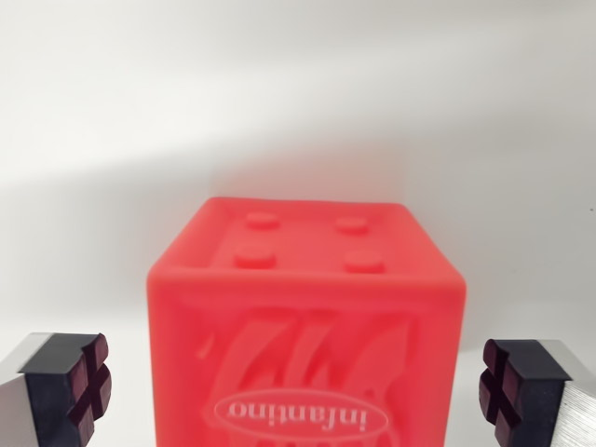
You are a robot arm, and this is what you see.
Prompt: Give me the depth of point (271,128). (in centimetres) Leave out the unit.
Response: 12.3

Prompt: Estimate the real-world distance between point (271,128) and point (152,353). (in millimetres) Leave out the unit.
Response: 65

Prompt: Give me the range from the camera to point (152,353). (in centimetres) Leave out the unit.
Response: 8.4

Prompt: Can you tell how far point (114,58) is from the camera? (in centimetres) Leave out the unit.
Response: 11.9

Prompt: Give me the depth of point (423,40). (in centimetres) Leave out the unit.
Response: 11.7

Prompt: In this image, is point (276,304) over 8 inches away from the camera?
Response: no

